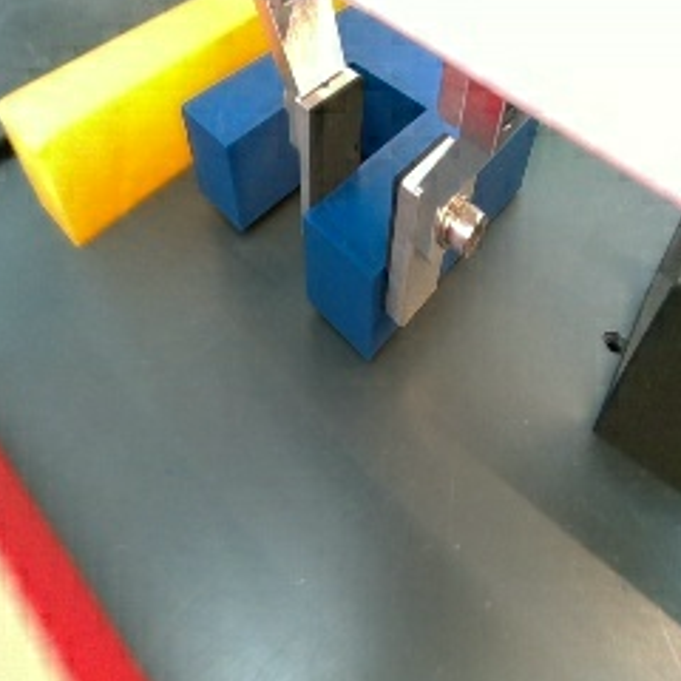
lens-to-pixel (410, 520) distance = 126 mm
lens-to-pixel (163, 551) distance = 124 mm
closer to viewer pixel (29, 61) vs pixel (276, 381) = pixel (276, 381)
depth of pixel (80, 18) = 241 mm
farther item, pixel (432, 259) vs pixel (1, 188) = pixel (1, 188)
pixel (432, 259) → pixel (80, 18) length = 231 mm
